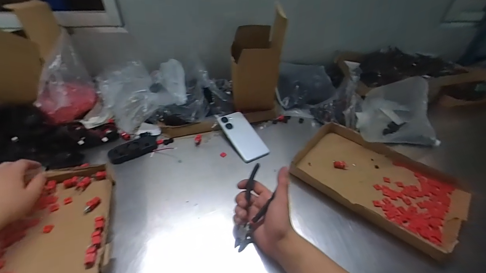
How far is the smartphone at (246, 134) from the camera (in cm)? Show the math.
Edge pixels: (227, 114), (258, 158)
True span across the view: about 14.4 cm
Span in pixels = sqrt((258 - 227)^2 + (158 - 114)^2) = 54 px
Focal length: about 230 px
Distance from the camera = focal length * true span / span in pixels = 230 * 14.4 / 54 = 61.3 cm
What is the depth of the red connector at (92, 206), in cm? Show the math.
Edge pixels: (84, 212), (100, 198)
True span across the view: about 4.2 cm
Span in pixels = sqrt((100 - 84)^2 + (212 - 198)^2) = 21 px
Distance from the camera = focal length * true span / span in pixels = 230 * 4.2 / 21 = 46.0 cm
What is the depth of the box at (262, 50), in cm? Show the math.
Edge pixels: (277, 2), (259, 111)
True span across the view: about 33.1 cm
Span in pixels = sqrt((277 - 259)^2 + (111 - 2)^2) = 110 px
Distance from the camera = focal length * true span / span in pixels = 230 * 33.1 / 110 = 69.2 cm
